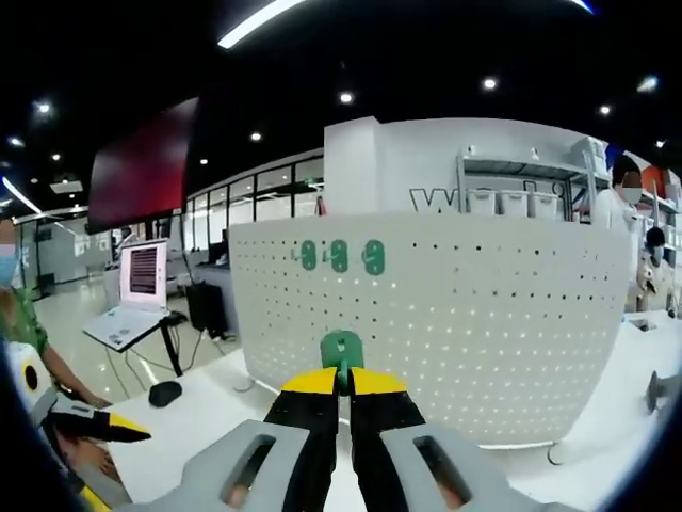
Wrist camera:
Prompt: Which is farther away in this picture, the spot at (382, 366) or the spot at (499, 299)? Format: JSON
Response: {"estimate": "spot at (382, 366)"}

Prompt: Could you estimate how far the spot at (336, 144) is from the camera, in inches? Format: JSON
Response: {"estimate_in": 102.7}

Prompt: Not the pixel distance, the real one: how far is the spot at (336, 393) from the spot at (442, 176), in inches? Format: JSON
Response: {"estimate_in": 107.3}

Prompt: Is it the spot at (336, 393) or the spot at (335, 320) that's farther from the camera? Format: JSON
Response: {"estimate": "spot at (335, 320)"}

